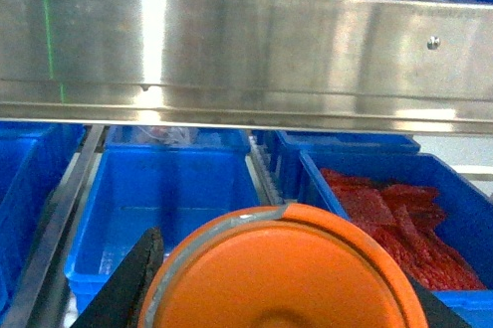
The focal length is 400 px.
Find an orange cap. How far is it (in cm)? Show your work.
Pixel: (283, 308)
Endpoints: (142, 303), (419, 303)
Size in pixels = 419 − 142 = 277 px
Actual size ≈ 4.4 cm
Distance = focal length × actual size ÷ size in pixels = 400 × 4.4 ÷ 277 = 6.4 cm
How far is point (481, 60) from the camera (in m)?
0.303
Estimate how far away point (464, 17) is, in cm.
28.5
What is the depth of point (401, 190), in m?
0.931
